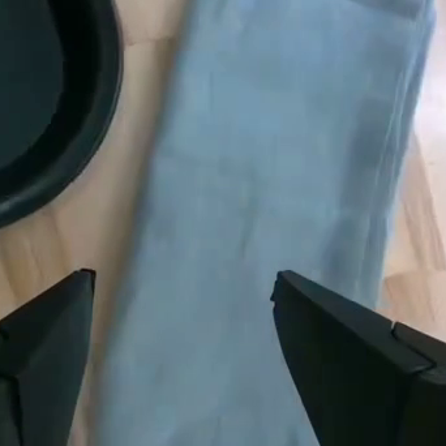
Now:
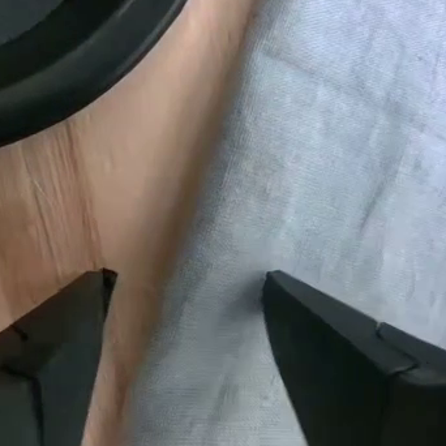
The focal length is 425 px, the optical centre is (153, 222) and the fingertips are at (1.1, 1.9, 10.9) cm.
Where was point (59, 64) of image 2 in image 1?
[41, 179]
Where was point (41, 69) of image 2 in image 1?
[31, 182]
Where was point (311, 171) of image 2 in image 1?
[204, 224]
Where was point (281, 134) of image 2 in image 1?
[179, 201]
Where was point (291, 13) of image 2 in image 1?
[174, 131]
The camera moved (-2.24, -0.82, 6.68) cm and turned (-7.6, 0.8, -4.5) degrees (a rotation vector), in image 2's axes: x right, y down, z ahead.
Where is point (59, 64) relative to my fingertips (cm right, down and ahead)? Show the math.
Same point in image 1: (41, 179)
Lens distortion: small
Corrected for the turn = (41, 179) rotated by (7.6, -0.8, 4.5) degrees = (38, 111)
Shift in y = 111 − 64 = 47 px
Pixels from centre = 111 − 222 = -111 px
Depth = (focal length × move down − pixels from centre × move ahead) ÷ shift = (425 × (-0.82) − (-111) × 6.68) ÷ 47 = (-348.5 − (-741.48)) ÷ 47 = 392.98 ÷ 47 = 8.4 cm
Right of the camera = (x − centre x) × depth ÷ focal length = (59 − 153) × 8.4 ÷ 425 = -1.9 cm
Down from the camera = (y − centre y) × depth ÷ focal length = (64 − 222) × 8.4 ÷ 425 = -3.1 cm
Offset = (right, down, depth) − fingertips = (-1.9, -3.1, 8.4) − (1.1, 1.9, 10.9) = (-3.0, -5.0, -2.5) cm
Between the fingers? no
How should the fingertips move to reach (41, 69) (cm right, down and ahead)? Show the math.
Same point in image 1: (31, 182)
Lens distortion: small
Corrected for the turn = (31, 182) rotated by (7.6, -0.8, 4.5) degrees = (27, 114)
Shift in y = 114 − 69 = 45 px
Pixels from centre = 114 − 222 = -108 px
Depth = (focal length × move down − pixels from centre × move ahead) ÷ shift = (425 × (-0.82) − (-108) × 6.68) ÷ 45 = (-348.5 − (-721.44)) ÷ 45 = 372.94 ÷ 45 = 8.3 cm
Right of the camera = (x − centre x) × depth ÷ focal length = (41 − 153) × 8.3 ÷ 425 = -2.2 cm
Down from the camera = (y − centre y) × depth ÷ focal length = (69 − 222) × 8.3 ÷ 425 = -3.0 cm
Offset = (right, down, depth) − fingertips = (-2.2, -3.0, 8.3) − (1.1, 1.9, 10.9) = (-3.3, -4.9, -2.6) cm
Between the fingers? no
